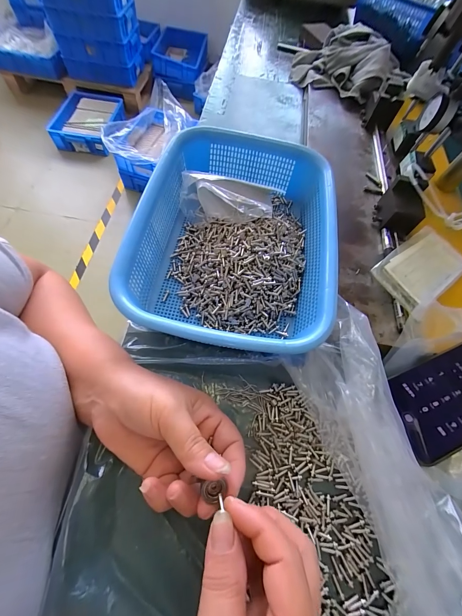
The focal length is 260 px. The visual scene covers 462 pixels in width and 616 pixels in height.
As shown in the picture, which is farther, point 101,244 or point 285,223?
point 101,244

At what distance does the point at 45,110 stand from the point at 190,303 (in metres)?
2.43

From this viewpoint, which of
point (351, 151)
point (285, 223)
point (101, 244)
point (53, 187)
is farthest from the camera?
point (53, 187)

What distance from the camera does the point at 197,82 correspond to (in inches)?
62.91

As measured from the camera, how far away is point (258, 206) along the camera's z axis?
0.31 metres

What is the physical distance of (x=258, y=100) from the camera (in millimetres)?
519

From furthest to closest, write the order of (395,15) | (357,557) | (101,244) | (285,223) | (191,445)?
(101,244) → (395,15) → (285,223) → (357,557) → (191,445)

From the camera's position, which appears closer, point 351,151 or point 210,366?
point 210,366

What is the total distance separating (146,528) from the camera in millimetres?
212

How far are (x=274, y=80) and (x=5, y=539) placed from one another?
2.539 feet

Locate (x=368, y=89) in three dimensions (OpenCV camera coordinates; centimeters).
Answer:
(25.6, -40.6, 48.9)

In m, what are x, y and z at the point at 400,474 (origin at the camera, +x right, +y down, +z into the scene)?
(0.134, 0.132, 0.209)

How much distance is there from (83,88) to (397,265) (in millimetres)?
2229

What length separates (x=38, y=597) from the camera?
16.8 cm

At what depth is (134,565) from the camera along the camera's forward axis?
7.84 inches

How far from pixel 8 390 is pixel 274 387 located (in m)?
0.22

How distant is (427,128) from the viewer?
1.034 feet

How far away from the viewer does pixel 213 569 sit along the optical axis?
0.15 metres

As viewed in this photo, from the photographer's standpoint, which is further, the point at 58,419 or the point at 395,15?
the point at 395,15

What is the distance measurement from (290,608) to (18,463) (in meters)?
0.17

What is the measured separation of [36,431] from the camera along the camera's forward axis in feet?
0.60

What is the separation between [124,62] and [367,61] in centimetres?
171.0

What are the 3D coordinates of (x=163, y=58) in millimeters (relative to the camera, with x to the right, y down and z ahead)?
(-451, -1659, 1746)
